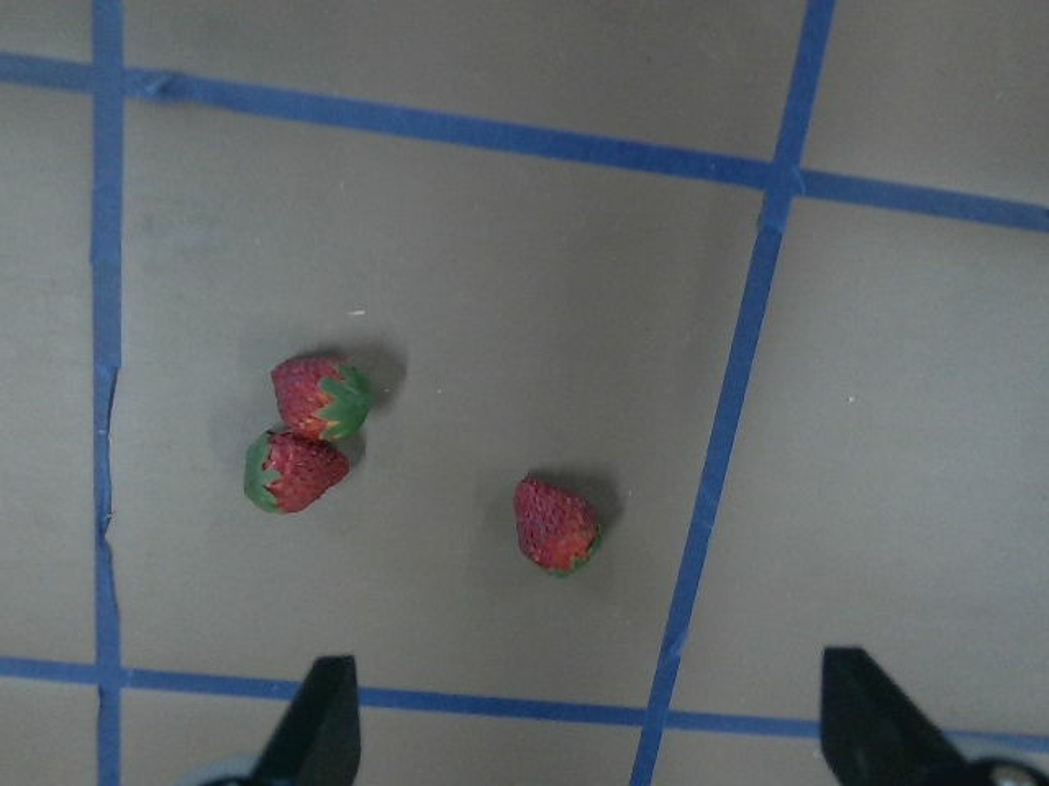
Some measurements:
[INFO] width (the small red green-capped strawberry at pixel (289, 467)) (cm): 3.8
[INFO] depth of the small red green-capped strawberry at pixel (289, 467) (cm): 27.1
